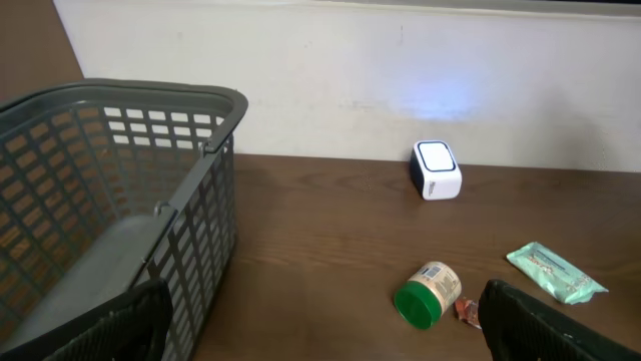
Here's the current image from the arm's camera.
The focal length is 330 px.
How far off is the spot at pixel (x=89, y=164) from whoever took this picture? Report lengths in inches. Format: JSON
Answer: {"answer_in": 20.1}
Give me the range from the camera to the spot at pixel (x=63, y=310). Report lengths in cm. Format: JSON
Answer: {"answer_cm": 46.0}
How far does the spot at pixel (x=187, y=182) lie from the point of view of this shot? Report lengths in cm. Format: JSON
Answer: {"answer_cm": 30.4}
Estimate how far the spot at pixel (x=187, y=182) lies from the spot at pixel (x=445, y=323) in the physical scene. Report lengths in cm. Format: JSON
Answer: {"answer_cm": 42.3}
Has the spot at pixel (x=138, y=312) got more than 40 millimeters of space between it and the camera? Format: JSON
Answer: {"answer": true}
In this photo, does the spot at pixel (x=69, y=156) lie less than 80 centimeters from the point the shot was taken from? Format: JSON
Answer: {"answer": true}
